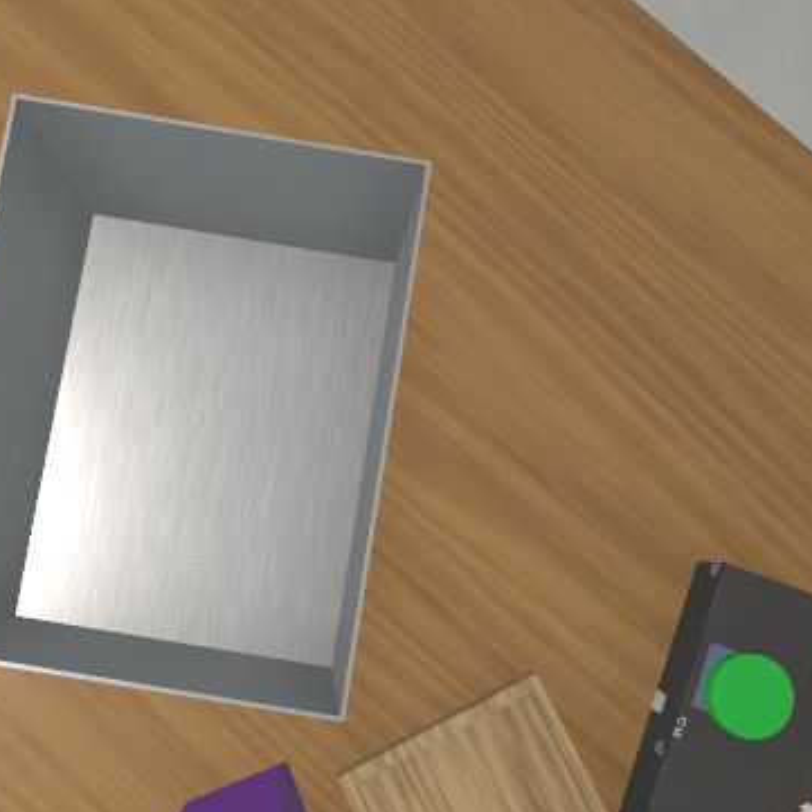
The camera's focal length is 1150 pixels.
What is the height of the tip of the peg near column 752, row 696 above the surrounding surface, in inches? 0.4
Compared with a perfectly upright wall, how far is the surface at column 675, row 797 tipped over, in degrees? 90
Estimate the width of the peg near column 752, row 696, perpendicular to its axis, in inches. 1.3
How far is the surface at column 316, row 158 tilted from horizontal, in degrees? 89
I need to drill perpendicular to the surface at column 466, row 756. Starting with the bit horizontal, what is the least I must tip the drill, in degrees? 90
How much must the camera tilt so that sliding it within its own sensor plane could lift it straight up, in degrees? 82
